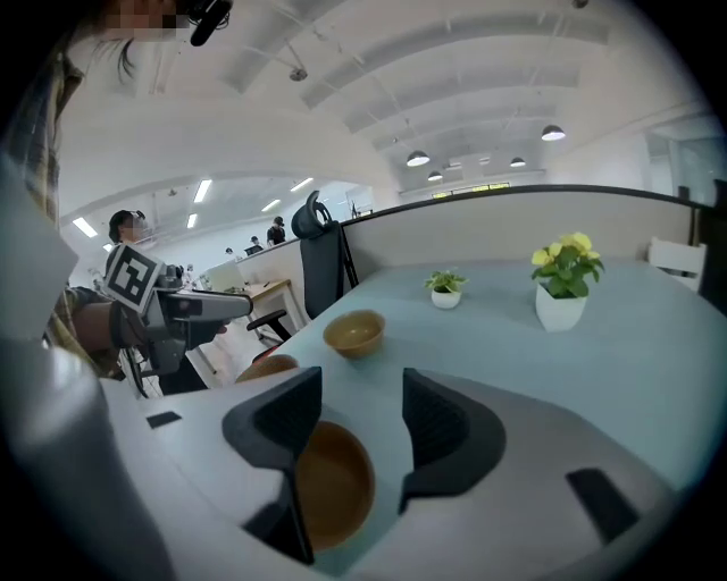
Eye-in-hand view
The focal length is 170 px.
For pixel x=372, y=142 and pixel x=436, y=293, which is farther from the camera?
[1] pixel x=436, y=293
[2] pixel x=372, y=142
2
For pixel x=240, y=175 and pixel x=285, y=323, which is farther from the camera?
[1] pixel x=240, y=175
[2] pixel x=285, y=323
1
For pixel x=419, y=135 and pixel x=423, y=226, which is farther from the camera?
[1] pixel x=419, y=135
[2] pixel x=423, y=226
1
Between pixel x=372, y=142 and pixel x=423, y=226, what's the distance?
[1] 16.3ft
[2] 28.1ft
1
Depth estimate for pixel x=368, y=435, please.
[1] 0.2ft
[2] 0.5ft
2
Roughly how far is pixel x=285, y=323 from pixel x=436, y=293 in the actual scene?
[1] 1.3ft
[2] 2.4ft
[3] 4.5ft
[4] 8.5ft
3
